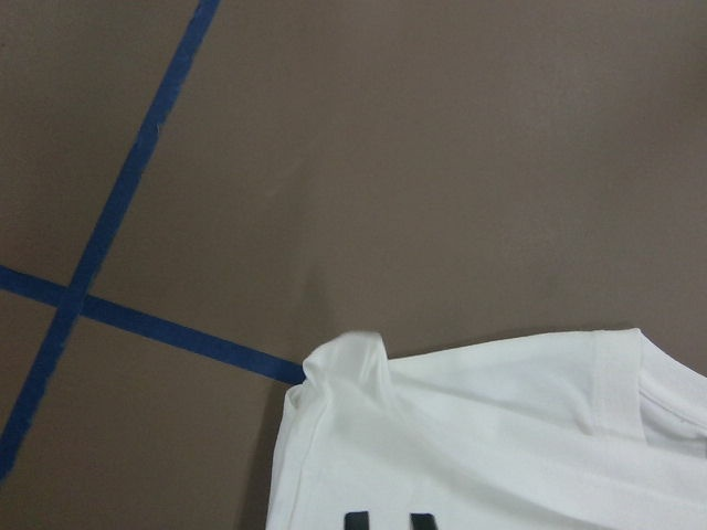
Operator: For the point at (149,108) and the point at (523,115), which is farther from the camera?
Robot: The point at (523,115).
